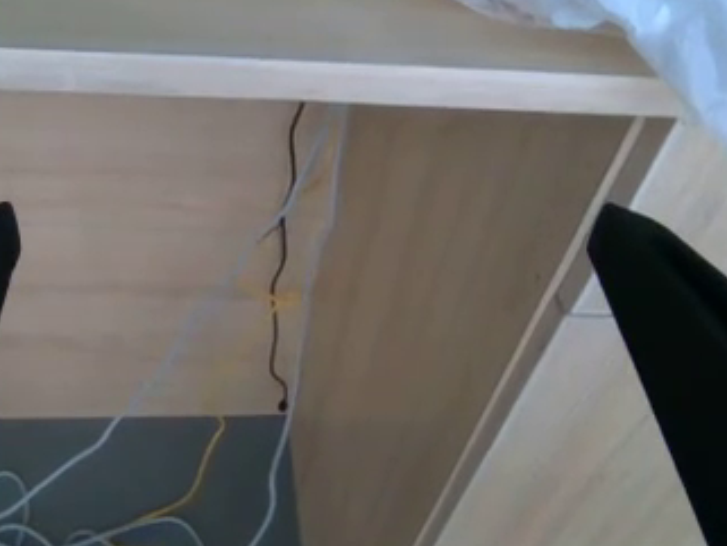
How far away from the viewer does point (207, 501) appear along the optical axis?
1.146 meters

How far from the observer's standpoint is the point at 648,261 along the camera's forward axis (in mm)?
126

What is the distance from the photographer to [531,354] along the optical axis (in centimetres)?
48.6

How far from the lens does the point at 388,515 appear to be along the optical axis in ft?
2.444

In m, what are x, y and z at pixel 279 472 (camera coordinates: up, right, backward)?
(-0.317, -0.137, -1.195)

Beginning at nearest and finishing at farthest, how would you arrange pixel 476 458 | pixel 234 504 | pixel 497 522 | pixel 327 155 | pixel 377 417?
1. pixel 476 458
2. pixel 497 522
3. pixel 377 417
4. pixel 327 155
5. pixel 234 504

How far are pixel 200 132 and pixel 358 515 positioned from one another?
469 mm

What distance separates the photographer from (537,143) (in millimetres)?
470

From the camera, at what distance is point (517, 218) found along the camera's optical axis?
0.495m

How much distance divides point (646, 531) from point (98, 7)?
24.14 inches

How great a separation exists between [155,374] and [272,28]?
3.061 ft

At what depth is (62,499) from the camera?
3.614 feet

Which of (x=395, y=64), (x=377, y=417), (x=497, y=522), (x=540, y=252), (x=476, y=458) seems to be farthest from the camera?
(x=377, y=417)

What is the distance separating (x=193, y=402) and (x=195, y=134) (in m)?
0.533

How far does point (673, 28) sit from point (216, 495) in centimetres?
103.1

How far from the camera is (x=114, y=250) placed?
957mm

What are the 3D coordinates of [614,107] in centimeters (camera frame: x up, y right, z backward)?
(7.1, 10.6, -33.8)

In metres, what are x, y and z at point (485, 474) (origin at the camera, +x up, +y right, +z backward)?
(-0.146, 0.086, -0.565)

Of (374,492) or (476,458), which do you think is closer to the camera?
(476,458)

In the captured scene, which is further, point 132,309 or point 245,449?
point 245,449

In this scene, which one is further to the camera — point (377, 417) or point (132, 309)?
point (132, 309)

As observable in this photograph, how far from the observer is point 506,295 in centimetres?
51.4

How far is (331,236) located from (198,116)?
8.97 inches
